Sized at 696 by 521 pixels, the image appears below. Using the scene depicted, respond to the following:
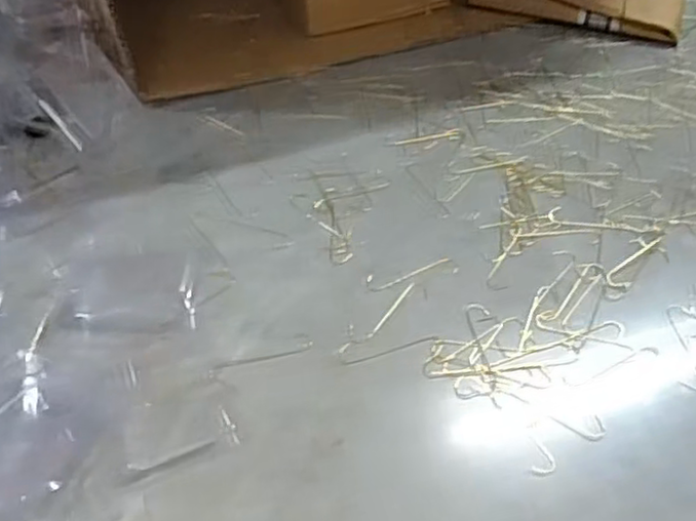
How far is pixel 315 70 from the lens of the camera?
25.35 inches

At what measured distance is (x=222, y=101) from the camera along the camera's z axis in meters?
0.613

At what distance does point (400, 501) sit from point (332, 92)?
375mm

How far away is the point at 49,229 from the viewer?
498 millimetres

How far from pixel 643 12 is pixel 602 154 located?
215 millimetres

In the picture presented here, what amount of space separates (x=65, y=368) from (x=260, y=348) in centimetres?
11.4

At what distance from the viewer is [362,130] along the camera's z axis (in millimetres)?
591

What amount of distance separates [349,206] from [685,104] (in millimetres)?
320

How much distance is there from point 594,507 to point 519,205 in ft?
0.761

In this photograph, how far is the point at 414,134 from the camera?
1.920ft

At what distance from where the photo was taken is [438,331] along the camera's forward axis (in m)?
0.438

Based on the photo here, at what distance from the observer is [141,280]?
47.6cm

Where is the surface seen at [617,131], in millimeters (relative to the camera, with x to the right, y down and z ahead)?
(220, -105, 583)

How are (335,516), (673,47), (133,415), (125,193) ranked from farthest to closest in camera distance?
(673,47) > (125,193) > (133,415) > (335,516)

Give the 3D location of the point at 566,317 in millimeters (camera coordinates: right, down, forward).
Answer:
(139, 36, 448)

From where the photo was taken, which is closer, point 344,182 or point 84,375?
point 84,375

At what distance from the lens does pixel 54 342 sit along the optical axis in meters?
0.435

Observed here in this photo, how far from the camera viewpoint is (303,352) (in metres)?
0.433

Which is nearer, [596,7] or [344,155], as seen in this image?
[344,155]

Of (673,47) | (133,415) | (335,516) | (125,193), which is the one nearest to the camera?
(335,516)

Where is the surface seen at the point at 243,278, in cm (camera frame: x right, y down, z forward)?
(-7.0, 1.2, 47.7)

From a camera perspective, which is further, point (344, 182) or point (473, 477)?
point (344, 182)

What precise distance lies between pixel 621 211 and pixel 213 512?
13.95 inches
